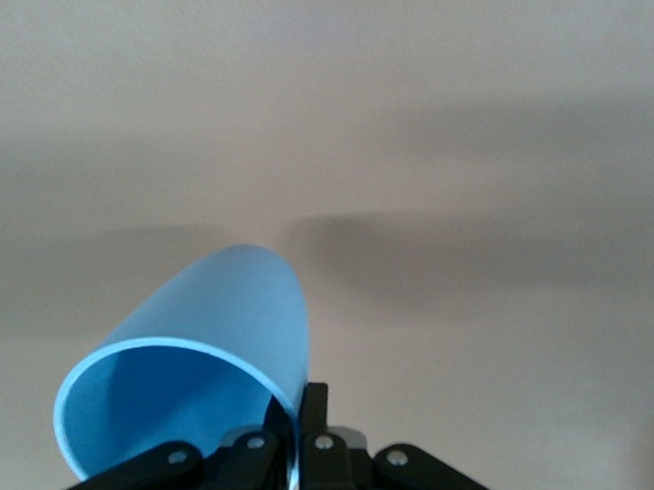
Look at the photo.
So how far away from us is the spot at column 162, row 40 in this picture in metres?
That's 0.261 m.
So how far away from us is the spot at column 291, row 170 in this picture in metres?
That's 0.291 m.
So how far away from us is the spot at column 286, row 162 in this picture in metres?
That's 0.289 m.
So how far away from us is the spot at column 114, row 203 in this picture in metres?
That's 0.304 m.
So how far away from us is the spot at column 366, row 26 in this picture in metres?
That's 0.255 m.
So how far away from us is the spot at column 499, row 129 in this picture in metres?
That's 0.276 m.
Say how far the spot at column 366, row 26 is from the spot at column 286, row 162. [metres]
0.093 m or so.
